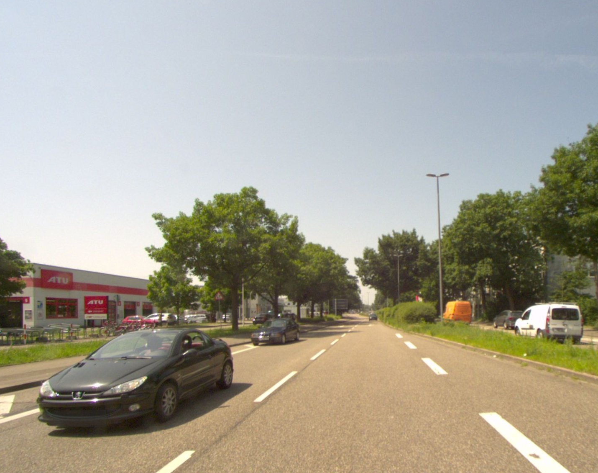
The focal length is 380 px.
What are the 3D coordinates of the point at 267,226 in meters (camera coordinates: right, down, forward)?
(-2.04, -0.55, 29.45)

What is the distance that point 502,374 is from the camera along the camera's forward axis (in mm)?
8238

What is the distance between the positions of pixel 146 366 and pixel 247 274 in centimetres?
2685

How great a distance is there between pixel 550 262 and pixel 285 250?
41.1 meters

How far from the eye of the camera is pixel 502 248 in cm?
4385

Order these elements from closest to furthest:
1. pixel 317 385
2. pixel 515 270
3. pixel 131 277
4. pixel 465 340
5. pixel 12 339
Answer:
1. pixel 317 385
2. pixel 465 340
3. pixel 12 339
4. pixel 515 270
5. pixel 131 277

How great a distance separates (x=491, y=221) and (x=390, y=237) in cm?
2190

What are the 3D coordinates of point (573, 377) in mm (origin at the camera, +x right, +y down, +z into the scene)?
(5752, 2863, 6733)

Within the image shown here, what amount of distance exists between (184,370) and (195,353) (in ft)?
4.49

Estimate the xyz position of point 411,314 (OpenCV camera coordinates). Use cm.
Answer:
(923, 618, 2943)

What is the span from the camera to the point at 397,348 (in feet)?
50.3

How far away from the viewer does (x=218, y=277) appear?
28.3 meters

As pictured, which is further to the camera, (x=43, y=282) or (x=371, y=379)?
(x=43, y=282)

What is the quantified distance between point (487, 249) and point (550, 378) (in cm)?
4212

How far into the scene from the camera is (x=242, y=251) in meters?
29.8

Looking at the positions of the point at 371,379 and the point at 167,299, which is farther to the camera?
the point at 167,299

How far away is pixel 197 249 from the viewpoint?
25815 mm

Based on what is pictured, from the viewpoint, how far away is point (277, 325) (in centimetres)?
2168

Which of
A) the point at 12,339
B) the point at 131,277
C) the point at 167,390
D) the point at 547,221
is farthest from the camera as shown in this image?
the point at 131,277

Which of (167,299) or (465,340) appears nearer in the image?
(465,340)

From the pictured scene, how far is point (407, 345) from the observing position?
16.5 meters

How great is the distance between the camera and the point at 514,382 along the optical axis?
7.18 m

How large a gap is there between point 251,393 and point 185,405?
195 cm
